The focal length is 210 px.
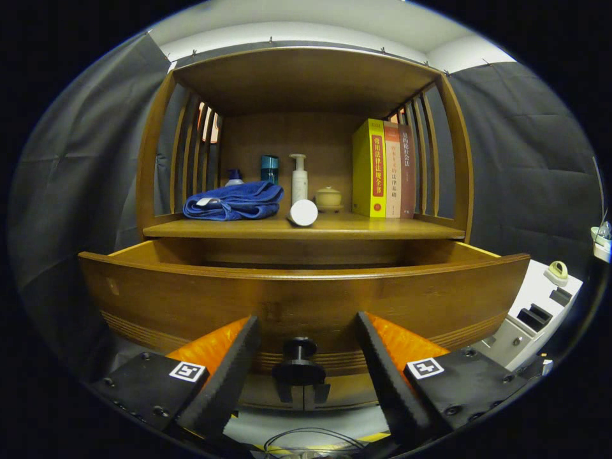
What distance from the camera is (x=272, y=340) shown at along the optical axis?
14.8 centimetres

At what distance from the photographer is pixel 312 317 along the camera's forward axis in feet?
0.47

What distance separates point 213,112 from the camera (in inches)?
20.22

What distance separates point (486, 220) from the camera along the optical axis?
98.6 centimetres

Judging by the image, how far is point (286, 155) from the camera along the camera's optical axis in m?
0.62

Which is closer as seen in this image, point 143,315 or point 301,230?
point 143,315

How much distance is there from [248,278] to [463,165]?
0.37 meters

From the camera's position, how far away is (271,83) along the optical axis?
0.40 metres

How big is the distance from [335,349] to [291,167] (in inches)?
23.18

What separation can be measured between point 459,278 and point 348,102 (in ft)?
2.03

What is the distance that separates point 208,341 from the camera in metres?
0.10

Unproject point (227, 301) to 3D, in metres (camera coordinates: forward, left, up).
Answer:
(0.143, 0.060, -0.062)

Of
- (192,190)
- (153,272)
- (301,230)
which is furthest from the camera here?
(192,190)

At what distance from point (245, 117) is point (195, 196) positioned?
41.7 centimetres

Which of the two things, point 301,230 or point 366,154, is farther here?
point 366,154

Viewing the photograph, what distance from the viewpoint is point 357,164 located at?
0.57 metres

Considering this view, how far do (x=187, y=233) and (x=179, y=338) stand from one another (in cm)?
17.8

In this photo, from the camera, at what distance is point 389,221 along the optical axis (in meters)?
0.39

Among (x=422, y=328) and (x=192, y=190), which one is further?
(x=192, y=190)

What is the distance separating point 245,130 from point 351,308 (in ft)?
2.26

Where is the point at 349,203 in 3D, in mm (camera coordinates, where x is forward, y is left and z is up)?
(638, -136, 93)

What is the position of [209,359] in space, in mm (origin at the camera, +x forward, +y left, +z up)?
(82, 52, -78)

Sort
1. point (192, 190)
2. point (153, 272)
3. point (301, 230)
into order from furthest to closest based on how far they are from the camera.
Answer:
1. point (192, 190)
2. point (301, 230)
3. point (153, 272)
